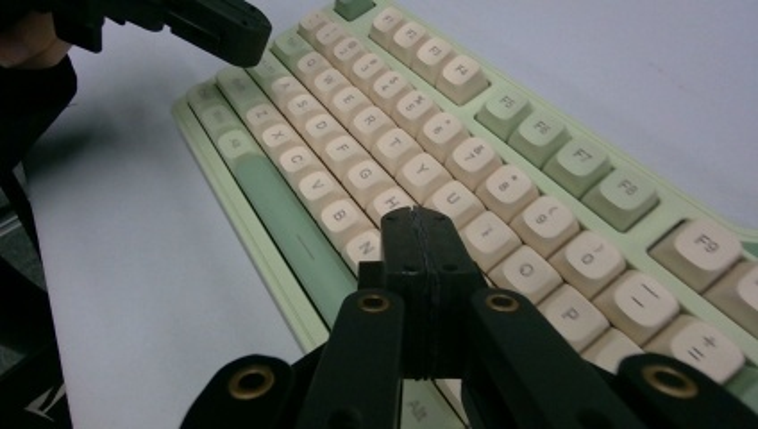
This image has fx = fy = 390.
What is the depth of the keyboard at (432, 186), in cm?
16.2
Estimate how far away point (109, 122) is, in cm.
25.5
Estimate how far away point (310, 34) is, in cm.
22.1
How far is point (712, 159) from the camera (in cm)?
17.7
